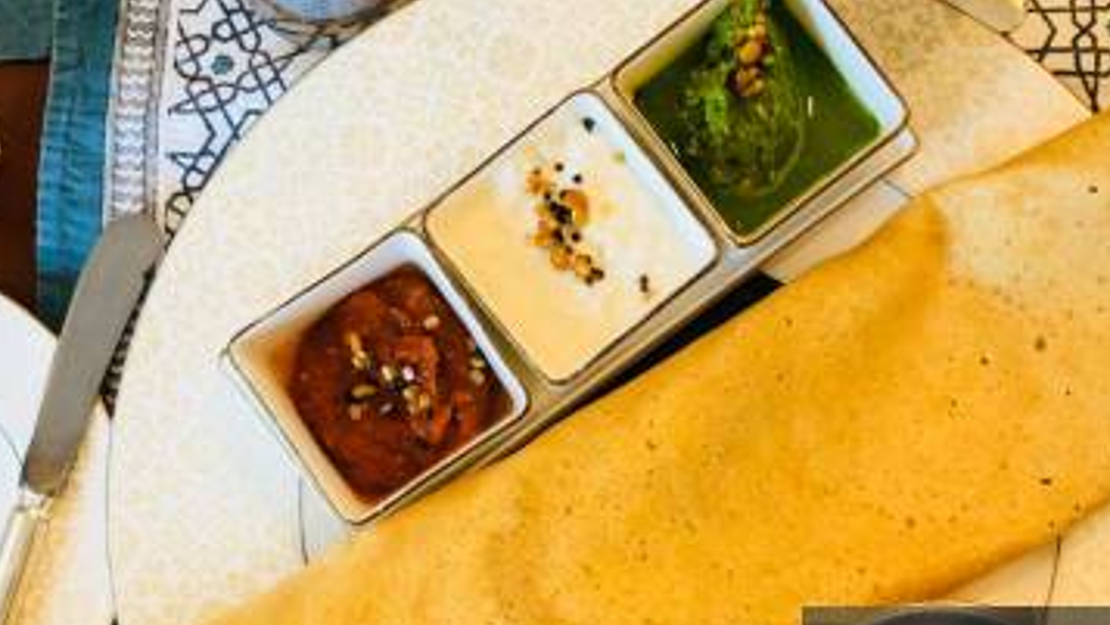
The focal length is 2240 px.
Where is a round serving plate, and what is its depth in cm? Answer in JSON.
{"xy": [268, 527], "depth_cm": 62.7}
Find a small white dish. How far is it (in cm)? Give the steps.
Pixel: (278, 365)
Opposite edges: (256, 412), (480, 315)
Size in the image = sqrt((480 - 256)^2 + (412 - 315)^2) = 244 px
Actual size: about 6.6 cm
Depth = focal length * actual size / size in the image = 2240 * 6.6 / 244 = 60.6 cm
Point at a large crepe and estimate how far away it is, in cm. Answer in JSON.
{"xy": [623, 570], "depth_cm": 58.7}
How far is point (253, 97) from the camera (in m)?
0.653
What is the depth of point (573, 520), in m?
0.590
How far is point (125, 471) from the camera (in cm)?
62.3
